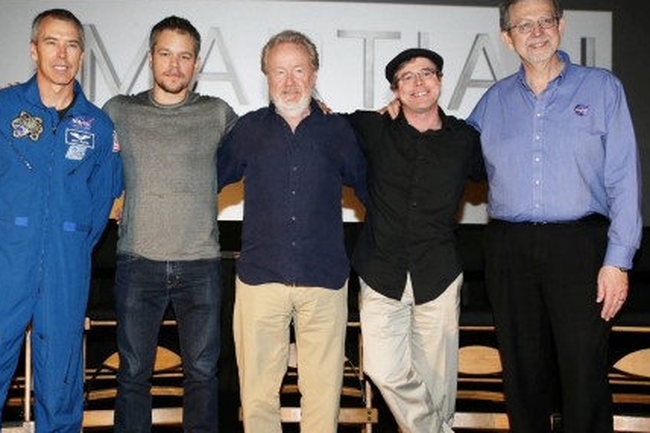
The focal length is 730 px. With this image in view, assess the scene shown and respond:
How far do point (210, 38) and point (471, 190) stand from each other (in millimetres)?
1925

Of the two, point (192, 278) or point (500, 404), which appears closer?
point (192, 278)

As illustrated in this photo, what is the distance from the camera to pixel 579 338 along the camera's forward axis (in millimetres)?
2690

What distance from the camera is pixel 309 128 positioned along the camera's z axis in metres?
2.91

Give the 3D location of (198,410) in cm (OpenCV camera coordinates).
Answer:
(-52, 79, 291)

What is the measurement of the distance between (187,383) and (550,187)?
1.62 m

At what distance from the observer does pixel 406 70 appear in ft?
9.34

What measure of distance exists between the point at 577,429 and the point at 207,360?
144 centimetres

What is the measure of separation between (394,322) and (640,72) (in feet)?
9.77

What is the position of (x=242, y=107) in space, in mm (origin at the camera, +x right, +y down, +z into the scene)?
(-525, -690, 4615)

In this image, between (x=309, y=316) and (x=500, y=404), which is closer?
(x=309, y=316)

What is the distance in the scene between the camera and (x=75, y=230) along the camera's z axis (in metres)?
2.69

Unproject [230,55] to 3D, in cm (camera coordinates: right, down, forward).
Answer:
(-60, -101, 462)

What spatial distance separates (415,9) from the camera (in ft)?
15.5

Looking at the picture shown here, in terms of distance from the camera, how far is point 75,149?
8.90 feet

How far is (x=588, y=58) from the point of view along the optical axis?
4.78 m

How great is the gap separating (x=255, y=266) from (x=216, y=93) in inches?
81.4

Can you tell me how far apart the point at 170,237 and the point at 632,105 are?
3.35m

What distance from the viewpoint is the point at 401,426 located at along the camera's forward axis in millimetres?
2874

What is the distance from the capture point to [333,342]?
2.85m

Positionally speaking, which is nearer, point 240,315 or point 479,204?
point 240,315
